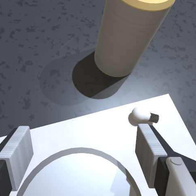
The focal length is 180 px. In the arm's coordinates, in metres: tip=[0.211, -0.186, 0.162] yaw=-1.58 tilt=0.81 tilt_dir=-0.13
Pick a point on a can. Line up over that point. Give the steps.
Can: pixel (127, 33)
Going straight down, the gripper lands at: (76, 157)
Offset right in the picture ≈ 0.048 m
Offset up in the picture ≈ 0.113 m
Picture right, in the arm's axes = (cos(yaw), sin(yaw)) = (cos(-1.58), sin(-1.58)) = (-0.009, -1.000)
Picture up, in the arm's axes = (-sin(yaw), cos(yaw)) = (1.000, -0.009)
Move = offset right * picture right + offset up * picture up = 0.048 * (-0.009, -1.000) + 0.113 * (1.000, -0.009) = (0.113, -0.049) m
Target = tip + move = (0.211, -0.186) + (0.113, -0.049) = (0.324, -0.235) m
Distance to move = sqrt(0.113^2 + (-0.049)^2) = 0.123 m
Already lined up (within 0.02 m)? 0.123 >= 0.02, so no
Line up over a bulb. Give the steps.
Bulb: pixel (144, 115)
Going straight down, the gripper lands at: (76, 157)
Offset right in the picture ≈ 0.085 m
Offset up in the picture ≈ 0.047 m
Picture right, in the arm's axes = (cos(yaw), sin(yaw)) = (cos(-1.58), sin(-1.58)) = (-0.009, -1.000)
Picture up, in the arm's axes = (-sin(yaw), cos(yaw)) = (1.000, -0.009)
Move = offset right * picture right + offset up * picture up = 0.085 * (-0.009, -1.000) + 0.047 * (1.000, -0.009) = (0.046, -0.085) m
Target = tip + move = (0.211, -0.186) + (0.046, -0.085) = (0.257, -0.271) m
Distance to move = sqrt(0.046^2 + (-0.085)^2) = 0.097 m
Already lined up (within 0.02 m)? 0.097 >= 0.02, so no
